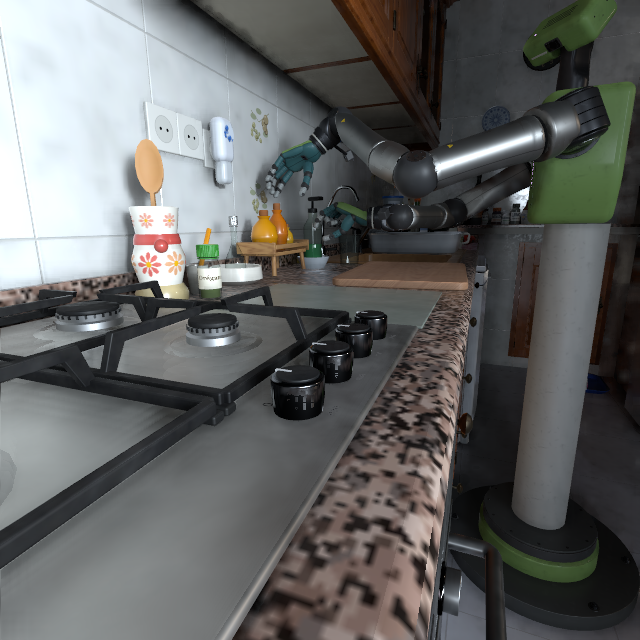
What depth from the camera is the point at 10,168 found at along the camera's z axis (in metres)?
0.559

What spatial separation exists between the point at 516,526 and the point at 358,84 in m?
1.516

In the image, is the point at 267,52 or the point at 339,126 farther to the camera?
the point at 267,52

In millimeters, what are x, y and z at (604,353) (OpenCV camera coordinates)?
(1929, 227, 2725)

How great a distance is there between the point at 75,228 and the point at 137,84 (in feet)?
1.014

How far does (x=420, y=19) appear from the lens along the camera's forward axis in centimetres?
150.4

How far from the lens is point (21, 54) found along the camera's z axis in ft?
1.842

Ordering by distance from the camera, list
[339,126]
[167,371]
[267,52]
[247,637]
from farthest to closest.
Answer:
[267,52]
[339,126]
[167,371]
[247,637]

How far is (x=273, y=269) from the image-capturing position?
1022 mm

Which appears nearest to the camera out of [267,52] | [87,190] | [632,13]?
[87,190]

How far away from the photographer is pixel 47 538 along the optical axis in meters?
0.167

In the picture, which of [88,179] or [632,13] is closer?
[88,179]

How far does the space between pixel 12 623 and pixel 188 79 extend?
3.228 ft

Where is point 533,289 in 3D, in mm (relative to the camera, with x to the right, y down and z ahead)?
(1473, -210, 2772)

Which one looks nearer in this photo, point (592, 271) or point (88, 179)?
point (88, 179)

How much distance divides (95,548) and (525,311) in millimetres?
3062

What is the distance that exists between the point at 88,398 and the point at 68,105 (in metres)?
0.558

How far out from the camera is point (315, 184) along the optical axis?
1.567 meters

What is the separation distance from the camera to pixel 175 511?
182mm

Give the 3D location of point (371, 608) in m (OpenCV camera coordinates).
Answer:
(0.018, 0.103, 0.144)

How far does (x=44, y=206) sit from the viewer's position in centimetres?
60.7

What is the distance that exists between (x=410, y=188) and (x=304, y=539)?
76.5cm

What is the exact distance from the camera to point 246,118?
1.090m
